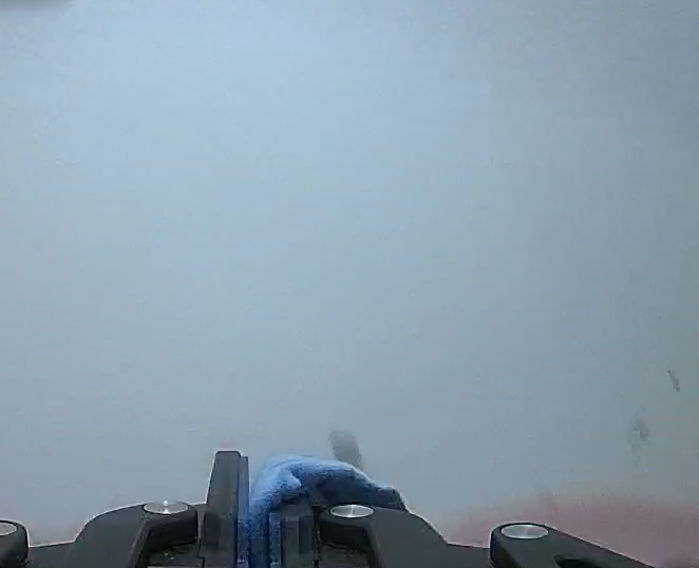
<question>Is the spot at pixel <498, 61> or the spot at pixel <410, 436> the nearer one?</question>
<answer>The spot at pixel <410, 436></answer>
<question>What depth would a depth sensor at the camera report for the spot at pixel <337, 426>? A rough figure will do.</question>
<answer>1.5 m</answer>
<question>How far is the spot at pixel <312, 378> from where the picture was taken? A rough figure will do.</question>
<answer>1.5 m</answer>
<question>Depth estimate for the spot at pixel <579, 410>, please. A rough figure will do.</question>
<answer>1.6 m</answer>
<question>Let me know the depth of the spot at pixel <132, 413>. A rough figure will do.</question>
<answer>1.4 m</answer>
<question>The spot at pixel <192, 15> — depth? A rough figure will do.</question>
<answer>1.7 m</answer>
